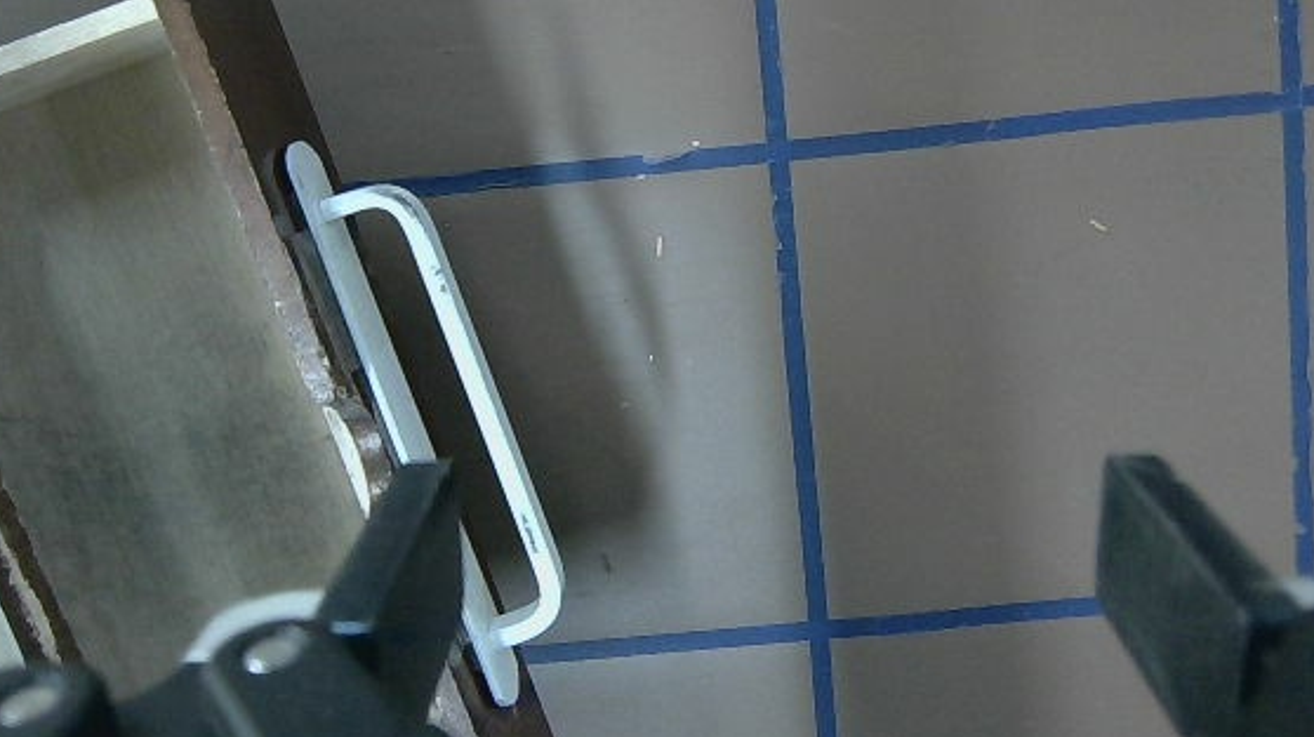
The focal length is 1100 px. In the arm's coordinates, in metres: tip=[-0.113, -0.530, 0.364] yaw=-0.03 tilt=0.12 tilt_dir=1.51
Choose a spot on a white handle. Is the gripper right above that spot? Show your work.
White handle: at (495, 634)
Where the gripper would land: (740, 235)
Gap right in the image ≈ -0.087 m
Gap up in the image ≈ -0.120 m
Image right, in the arm's axes = (cos(yaw), sin(yaw)) = (cos(-0.03), sin(-0.03)) = (1.000, -0.030)
Image up, in the arm's axes = (-sin(yaw), cos(yaw)) = (0.030, 1.000)
Move = gap right × image right + gap up × image up = -0.087 × (1.000, -0.030) + (-0.120) × (0.030, 1.000) = (-0.091, -0.117) m
Target = tip + move = (-0.113, -0.530) + (-0.091, -0.117) = (-0.204, -0.647) m
Distance to move = √((-0.091)² + (-0.117)²) = 0.148 m
Lined up (within 0.02 m)? 0.148 ≥ 0.02, so no
